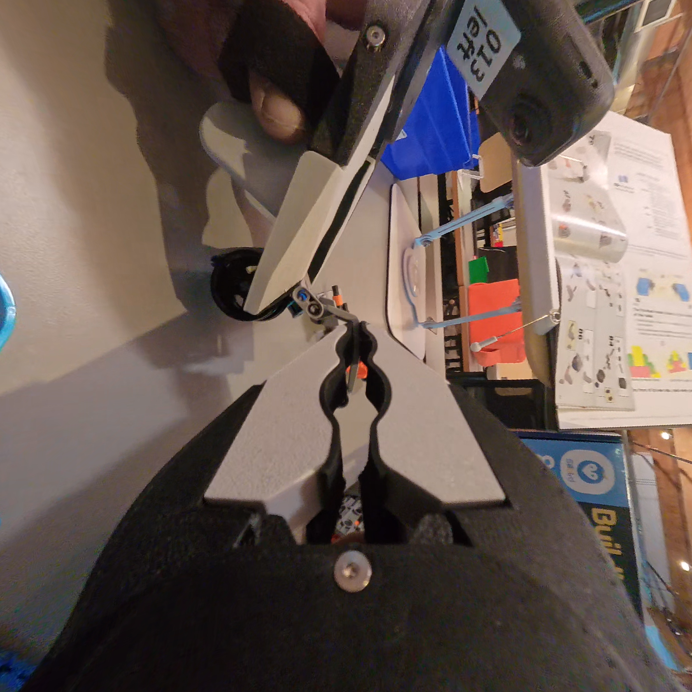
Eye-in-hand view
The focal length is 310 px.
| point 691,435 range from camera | 175 in |
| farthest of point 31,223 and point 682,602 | point 682,602 |
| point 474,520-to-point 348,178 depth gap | 3 in |
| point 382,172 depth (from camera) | 16 in |
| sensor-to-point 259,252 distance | 6 in |
